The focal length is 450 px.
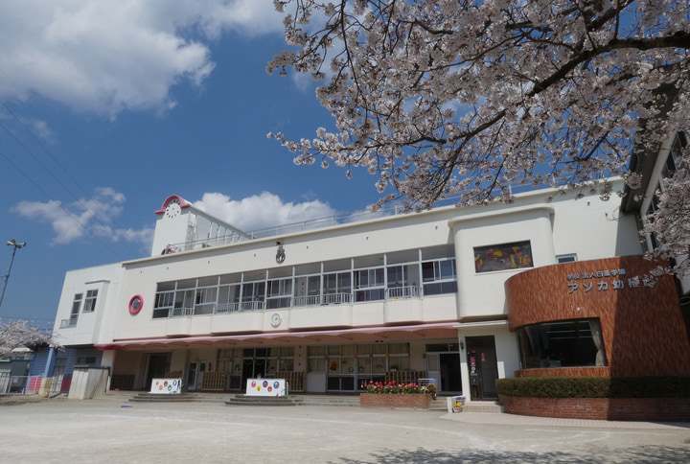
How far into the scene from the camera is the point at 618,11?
359 centimetres

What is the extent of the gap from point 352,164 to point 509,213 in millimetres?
10783

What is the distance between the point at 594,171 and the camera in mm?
5918

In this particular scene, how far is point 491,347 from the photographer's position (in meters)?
15.1

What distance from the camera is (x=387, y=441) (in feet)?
24.4

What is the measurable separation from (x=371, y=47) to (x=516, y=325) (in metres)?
11.0

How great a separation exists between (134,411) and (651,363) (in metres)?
14.6

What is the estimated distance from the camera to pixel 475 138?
6.26m

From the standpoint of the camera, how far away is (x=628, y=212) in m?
14.4

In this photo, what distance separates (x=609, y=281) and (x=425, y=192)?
8173 mm

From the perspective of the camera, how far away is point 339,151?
228 inches

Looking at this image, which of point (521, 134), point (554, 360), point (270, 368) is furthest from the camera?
point (270, 368)

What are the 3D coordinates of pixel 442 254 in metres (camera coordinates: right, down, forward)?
(3.87, 0.90, 17.92)

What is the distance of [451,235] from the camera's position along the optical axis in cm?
1703

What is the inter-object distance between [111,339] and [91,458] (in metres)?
20.9

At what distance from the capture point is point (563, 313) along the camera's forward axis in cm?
1183

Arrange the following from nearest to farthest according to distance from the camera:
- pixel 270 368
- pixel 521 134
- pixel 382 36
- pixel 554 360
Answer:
pixel 382 36, pixel 521 134, pixel 554 360, pixel 270 368

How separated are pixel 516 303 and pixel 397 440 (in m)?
7.25

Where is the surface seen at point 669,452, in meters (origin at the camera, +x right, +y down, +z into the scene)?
(4.29, 2.91, 5.96)

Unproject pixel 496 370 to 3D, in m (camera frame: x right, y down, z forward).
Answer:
(5.03, 4.59, 14.91)

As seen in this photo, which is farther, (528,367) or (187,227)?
(187,227)

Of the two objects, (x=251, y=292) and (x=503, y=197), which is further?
(x=251, y=292)
